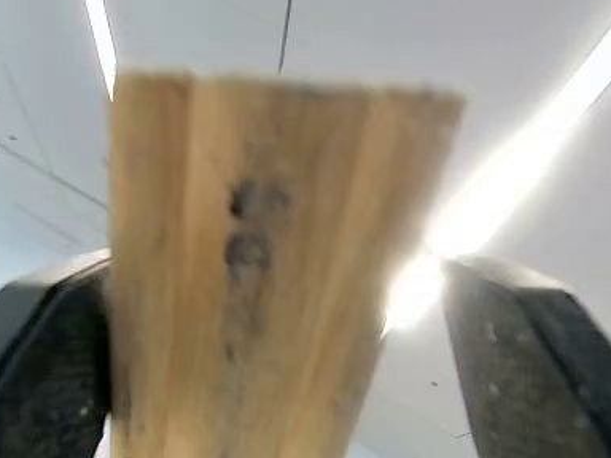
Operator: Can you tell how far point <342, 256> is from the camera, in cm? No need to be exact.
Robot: 7cm
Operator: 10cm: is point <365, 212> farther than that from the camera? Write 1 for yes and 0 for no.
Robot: 0
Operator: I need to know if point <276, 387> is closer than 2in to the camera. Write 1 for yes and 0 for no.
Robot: 0
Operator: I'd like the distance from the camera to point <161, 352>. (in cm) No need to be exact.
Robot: 8cm
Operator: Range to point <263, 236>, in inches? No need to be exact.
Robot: 3in
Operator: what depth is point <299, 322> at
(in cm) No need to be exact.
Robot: 8cm
